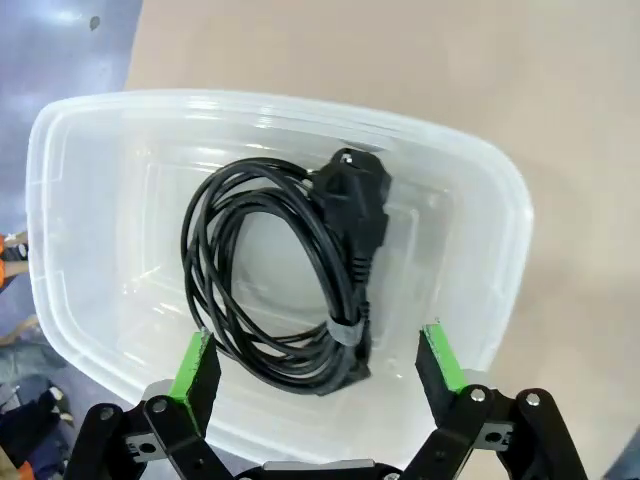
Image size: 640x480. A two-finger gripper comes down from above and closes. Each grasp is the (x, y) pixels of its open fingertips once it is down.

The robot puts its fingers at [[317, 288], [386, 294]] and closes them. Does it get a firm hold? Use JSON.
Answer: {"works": true}

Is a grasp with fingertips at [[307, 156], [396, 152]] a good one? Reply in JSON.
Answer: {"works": false, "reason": "off_balance"}

